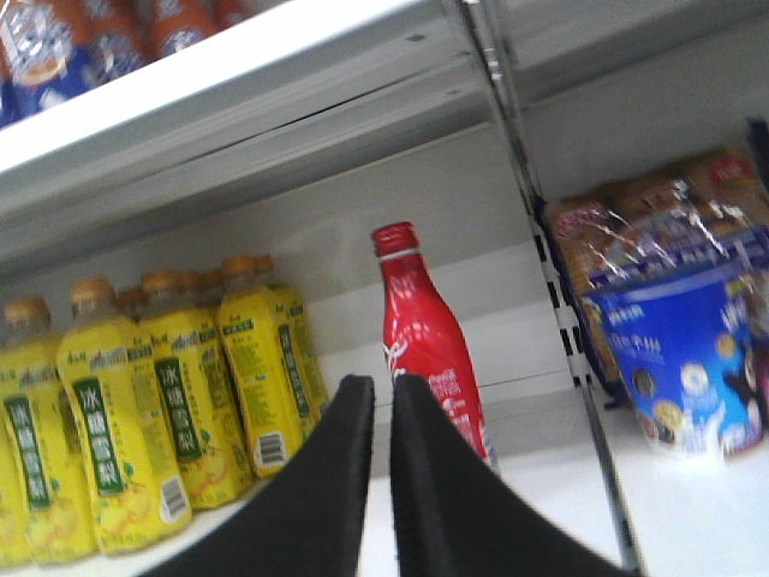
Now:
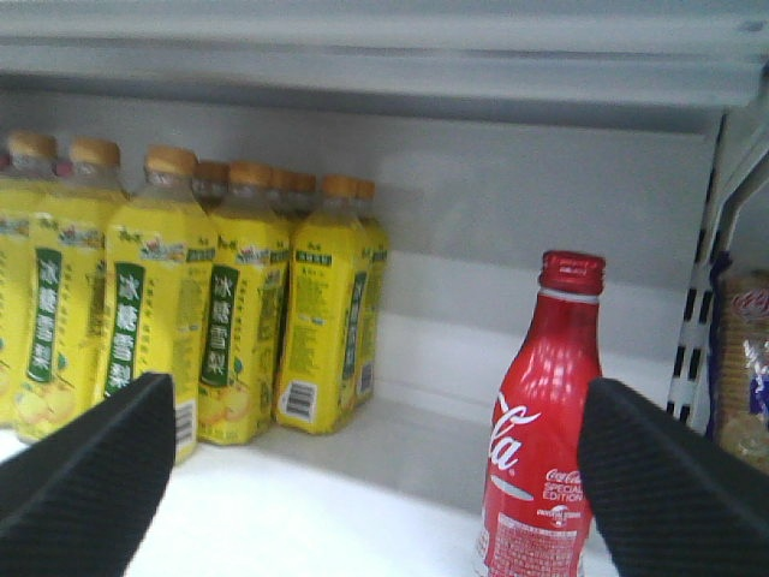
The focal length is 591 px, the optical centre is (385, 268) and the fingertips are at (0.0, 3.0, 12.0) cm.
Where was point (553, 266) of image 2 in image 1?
[379, 240]
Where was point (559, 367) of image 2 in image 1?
[407, 304]
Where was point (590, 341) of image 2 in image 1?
[423, 278]
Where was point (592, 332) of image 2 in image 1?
[422, 272]
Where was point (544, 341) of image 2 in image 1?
[393, 292]
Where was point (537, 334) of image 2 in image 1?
[388, 290]
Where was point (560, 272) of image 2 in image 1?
[384, 241]
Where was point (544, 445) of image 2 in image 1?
[419, 361]
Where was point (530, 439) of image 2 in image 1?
[408, 362]
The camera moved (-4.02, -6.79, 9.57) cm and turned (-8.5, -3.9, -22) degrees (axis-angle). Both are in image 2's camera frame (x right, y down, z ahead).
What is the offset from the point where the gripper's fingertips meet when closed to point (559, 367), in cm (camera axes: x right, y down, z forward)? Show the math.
Same point in image 1: (407, 304)
Lens distortion: small
Without the rotation = (407, 304) rotated by (8.5, 3.9, 22) degrees = (448, 232)
Disparity in y = 232 - 367 = -135 px
Pixels from centre = 232 - 268 = -36 px
Depth = (focal length × move down - pixels from centre × move ahead) / disparity = (591 × (-6.79) - (-36) × 9.57) / (-135) = (-4012.89 - (-344.52)) / (-135) = -3668.37 / (-135) = 27.2 cm
Right of the camera = (x - centre x) × depth / focal length = (559 - 385) × 27.2 / 591 = 8.0 cm
Down from the camera = (y - centre y) × depth / focal length = (367 - 268) × 27.2 / 591 = 4.6 cm
From the fingertips = (right, down, depth) - fingertips = (8.0, 4.6, 27.2) - (0.0, 3.0, 12.0) = (8.0, 1.6, 15.2) cm
Between the fingers? no
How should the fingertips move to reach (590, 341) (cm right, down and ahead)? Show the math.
Same point in image 1: (423, 278)
Lens distortion: small
Without the rotation = (423, 278) rotated by (8.5, 3.9, 22) degrees = (473, 213)
Disparity in y = 213 - 341 = -128 px
Pixels from centre = 213 - 268 = -55 px
Depth = (focal length × move down - pixels from centre × move ahead) / disparity = (591 × (-6.79) - (-55) × 9.57) / (-128) = (-4012.89 - (-526.35)) / (-128) = -3486.54 / (-128) = 27.2 cm
Right of the camera = (x - centre x) × depth / focal length = (590 - 385) × 27.2 / 591 = 9.4 cm
Down from the camera = (y - centre y) × depth / focal length = (341 - 268) × 27.2 / 591 = 3.4 cm
From the fingertips = (right, down, depth) - fingertips = (9.4, 3.4, 27.2) - (0.0, 3.0, 12.0) = (9.4, 0.4, 15.2) cm
Between the fingers? no
